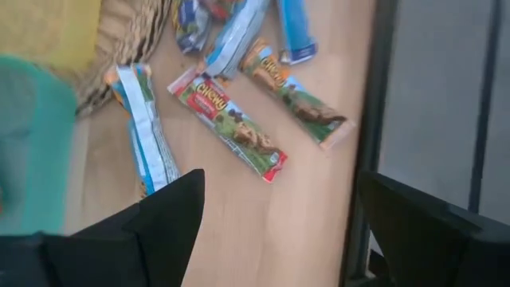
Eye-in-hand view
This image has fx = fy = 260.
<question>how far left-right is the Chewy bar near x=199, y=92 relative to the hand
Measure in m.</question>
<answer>It's 0.07m left.</answer>
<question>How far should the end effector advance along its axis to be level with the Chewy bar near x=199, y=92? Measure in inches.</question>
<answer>Around 6in forward.</answer>
